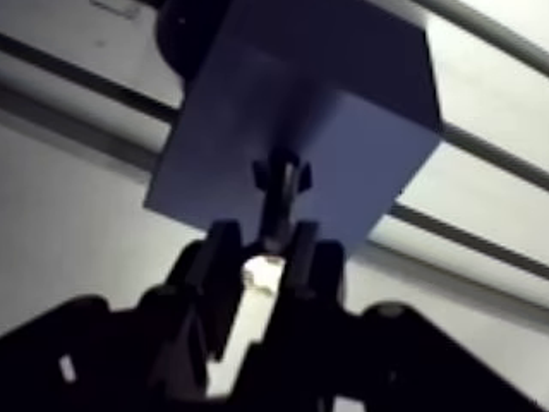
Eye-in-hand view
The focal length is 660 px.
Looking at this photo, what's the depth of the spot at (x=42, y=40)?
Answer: Approximately 26.4 cm.
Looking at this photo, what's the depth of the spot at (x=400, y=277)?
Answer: Approximately 32.6 cm.
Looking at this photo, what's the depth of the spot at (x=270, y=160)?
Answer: Approximately 20.3 cm.
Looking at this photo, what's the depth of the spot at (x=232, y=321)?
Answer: Approximately 16.5 cm.
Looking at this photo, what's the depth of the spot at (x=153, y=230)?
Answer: Approximately 32.0 cm.
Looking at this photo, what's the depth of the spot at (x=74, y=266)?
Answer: Approximately 34.1 cm.
